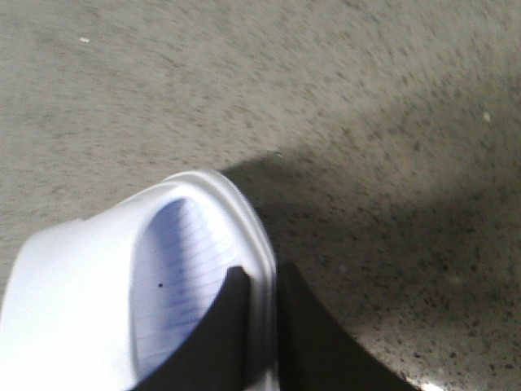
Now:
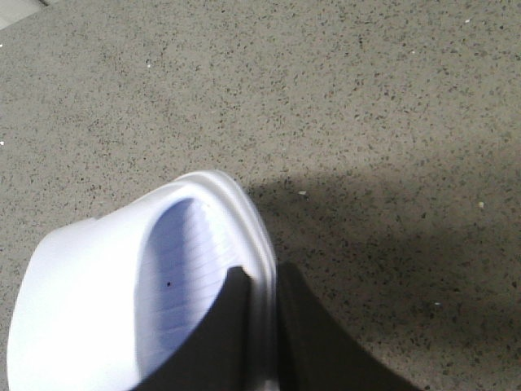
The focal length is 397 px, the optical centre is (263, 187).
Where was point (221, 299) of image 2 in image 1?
on the gripper
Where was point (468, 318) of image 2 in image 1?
[491, 264]
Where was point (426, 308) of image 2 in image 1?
[437, 259]
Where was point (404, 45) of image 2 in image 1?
out of view
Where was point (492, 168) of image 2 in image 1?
[496, 70]
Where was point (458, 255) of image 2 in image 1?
[468, 188]
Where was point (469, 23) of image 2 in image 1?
out of view
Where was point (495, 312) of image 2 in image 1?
out of view
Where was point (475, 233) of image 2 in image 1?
[485, 157]
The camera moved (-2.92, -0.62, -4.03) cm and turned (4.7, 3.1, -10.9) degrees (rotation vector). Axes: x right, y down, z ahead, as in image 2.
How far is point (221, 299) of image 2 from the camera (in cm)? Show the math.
In image 1: it moves with the camera, so can't triangulate
Depth: about 9.4 cm
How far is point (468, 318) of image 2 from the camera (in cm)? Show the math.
In image 1: (491, 264)
Lens distortion: small
Without the rotation = (491, 264) rotated by (-4.7, -3.1, 10.9) degrees = (447, 335)
Shift in x = 447 - 468 = -21 px
Pixels from centre = 447 - 263 = 184 px
Depth = (focal length * move right - pixels from centre * move ahead) / shift = (397 * (-2.92) - 184 * (-4.03)) / (-21) = (-1159.24 - (-741.52)) / (-21) = -417.72 / (-21) = 19.9 cm
